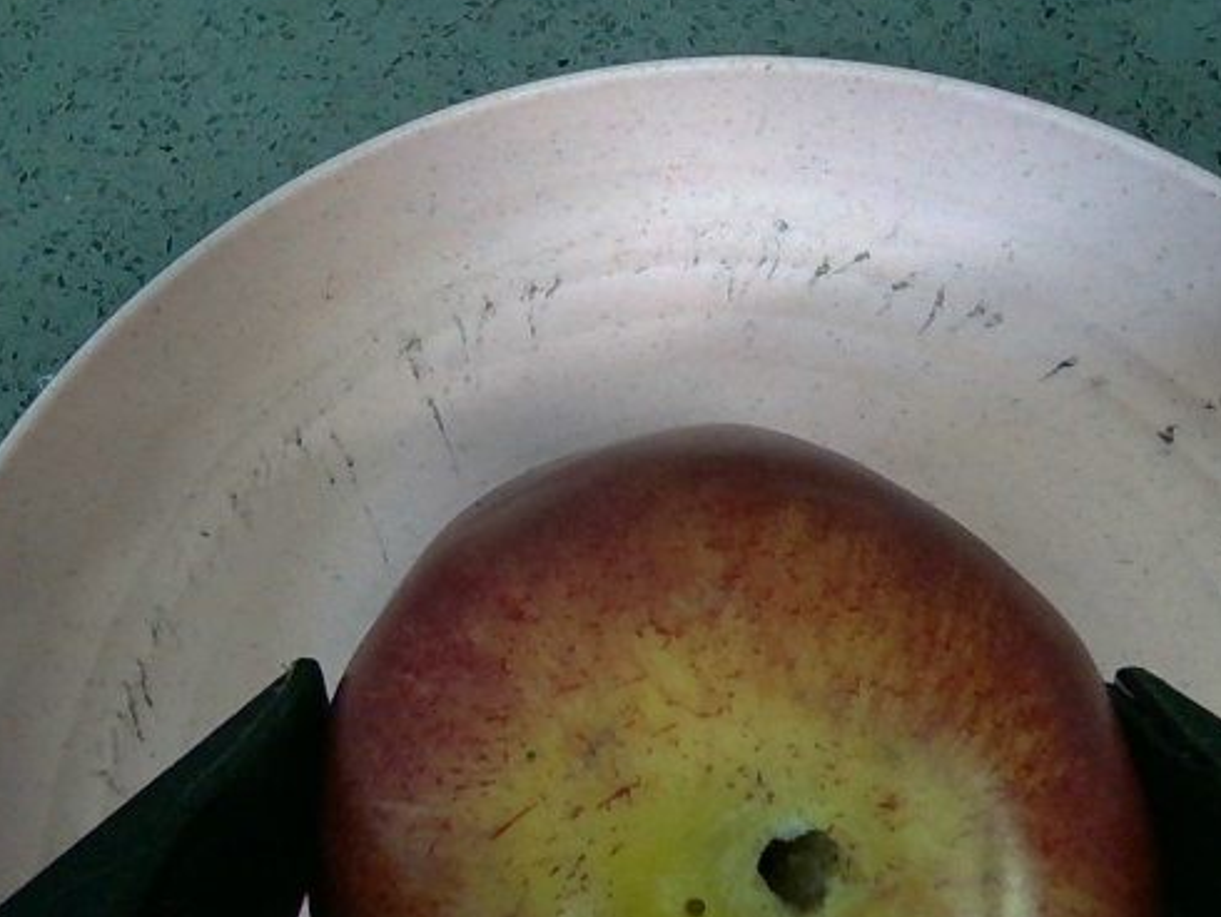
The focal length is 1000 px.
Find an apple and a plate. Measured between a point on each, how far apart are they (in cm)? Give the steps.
Apple: pixel (728, 771), depth: about 6.8 cm
Plate: pixel (950, 280), depth: about 15.7 cm
Gap across the image: about 6.9 cm
Depth gap = 15.7 - 6.8 = 8.9 cm
Total distance = sqrt(gap across the image^2 + depth gap^2) = sqrt(6.9^2 + 8.9^2) = 11.3 cm
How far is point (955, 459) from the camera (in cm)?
15.2
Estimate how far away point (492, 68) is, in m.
0.193
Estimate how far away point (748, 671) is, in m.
0.071
